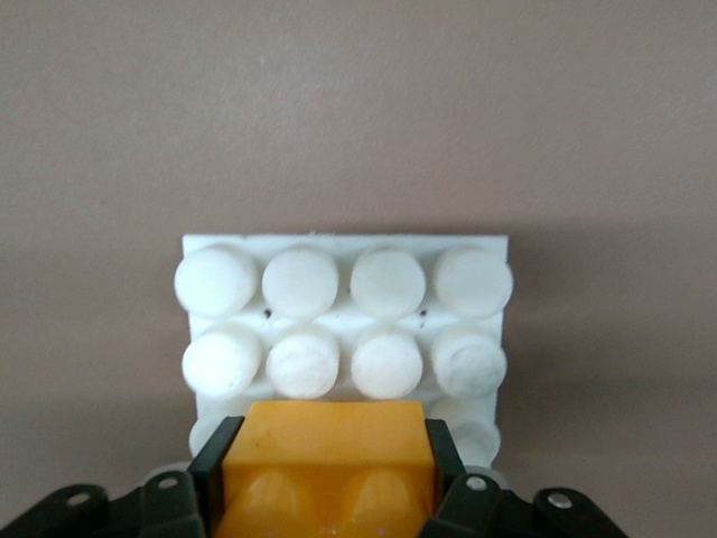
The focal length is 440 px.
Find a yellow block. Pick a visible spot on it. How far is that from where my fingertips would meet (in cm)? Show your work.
Where the fingertips would meet: pixel (334, 438), depth: about 16.4 cm
Yellow block: pixel (315, 470), depth: about 12.4 cm
Ahead = object depth - fingertip depth = 12.4 - 16.4 = -4.0 cm
Right of the fingertips: about -0.3 cm
Down from the fingertips: about -0.6 cm
Total distance = sqrt(ahead^2 + right^2 + down^2) = sqrt((-4.0)^2 + (-0.3)^2 + (-0.6)^2) = 4.1 cm
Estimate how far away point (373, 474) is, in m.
0.122
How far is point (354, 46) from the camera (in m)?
0.160
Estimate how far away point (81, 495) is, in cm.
10.3
